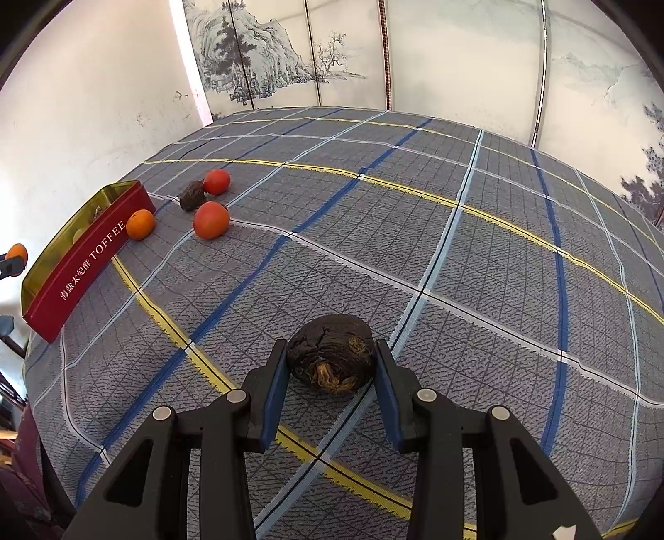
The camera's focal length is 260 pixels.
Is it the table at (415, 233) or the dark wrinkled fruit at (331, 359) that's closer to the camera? dark wrinkled fruit
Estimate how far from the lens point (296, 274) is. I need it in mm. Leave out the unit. 168
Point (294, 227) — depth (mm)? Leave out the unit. 202
